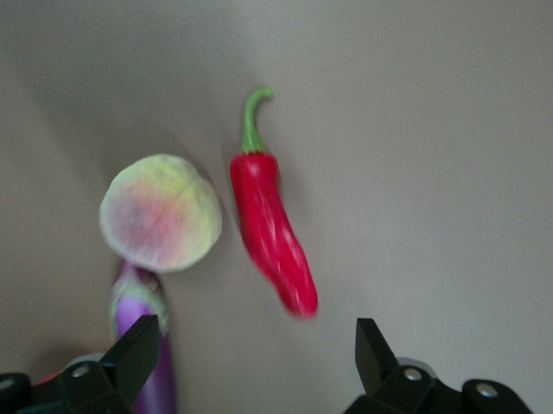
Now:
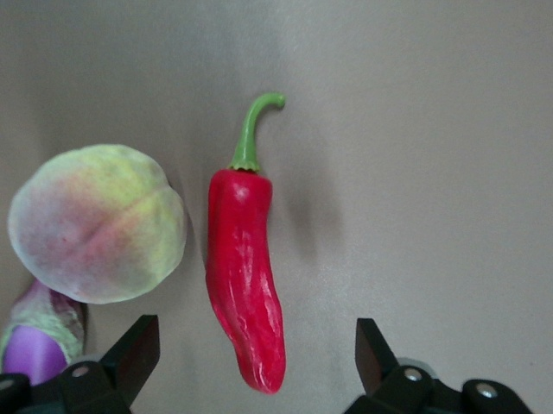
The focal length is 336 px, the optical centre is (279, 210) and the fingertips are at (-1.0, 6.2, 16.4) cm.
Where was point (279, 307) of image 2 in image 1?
[301, 249]
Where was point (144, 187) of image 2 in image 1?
[185, 180]
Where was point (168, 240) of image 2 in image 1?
[209, 214]
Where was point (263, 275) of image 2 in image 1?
[284, 228]
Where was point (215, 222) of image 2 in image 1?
[240, 195]
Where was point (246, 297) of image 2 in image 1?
[275, 246]
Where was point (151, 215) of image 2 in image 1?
[194, 198]
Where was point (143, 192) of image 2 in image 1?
[185, 184]
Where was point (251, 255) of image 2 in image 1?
[271, 214]
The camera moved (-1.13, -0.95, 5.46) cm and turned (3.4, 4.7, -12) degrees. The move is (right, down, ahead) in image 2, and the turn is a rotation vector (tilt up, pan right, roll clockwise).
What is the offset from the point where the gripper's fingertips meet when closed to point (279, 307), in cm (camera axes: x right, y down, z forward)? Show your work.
Match in image 1: (301, 249)
Lens distortion: small
Corrected for the turn = (301, 249) rotated by (-3.4, -4.7, 12) degrees = (263, 270)
Parallax in y = 270 - 307 = -37 px
Pixels from centre = 270 - 210 = 60 px
Depth = (focal length · move down - pixels from centre · move ahead) / parallax = (336 · (-0.95) - 60 · 5.46) / (-37) = (-319.2 - 327.6) / (-37) = -646.8 / (-37) = 17.5 cm
Right of the camera = (x - centre x) · depth / focal length = (279 - 279) · 17.5 / 336 = 0.0 cm
Down from the camera = (y - centre y) · depth / focal length = (307 - 210) · 17.5 / 336 = 5.1 cm
From the fingertips = (right, down, depth) - fingertips = (0.0, 5.1, 17.5) - (-1.0, 6.2, 16.4) = (1.0, -1.1, 1.1) cm
Would closing now pinch that exact spot? maybe
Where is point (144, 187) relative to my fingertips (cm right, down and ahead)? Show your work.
Match in image 1: (185, 180)
Lens distortion: small
Corrected for the turn = (185, 180) rotated by (-3.4, -4.7, 12) degrees = (162, 177)
Parallax in x = 162 - 144 = 18 px
Pixels from centre = 162 - 279 = -117 px
Depth = (focal length · move right - pixels from centre · move ahead) / parallax = (336 · (-1.13) - (-117) · 5.46) / 18 = (-379.68 - (-638.82)) / 18 = 259.14 / 18 = 14.4 cm
Right of the camera = (x - centre x) · depth / focal length = (144 - 279) · 14.4 / 336 = -5.8 cm
Down from the camera = (y - centre y) · depth / focal length = (187 - 210) · 14.4 / 336 = -1.0 cm
From the fingertips = (right, down, depth) - fingertips = (-5.8, -1.0, 14.4) - (-1.0, 6.2, 16.4) = (-4.8, -7.2, -2.0) cm
Would closing now pinch that exact spot? no
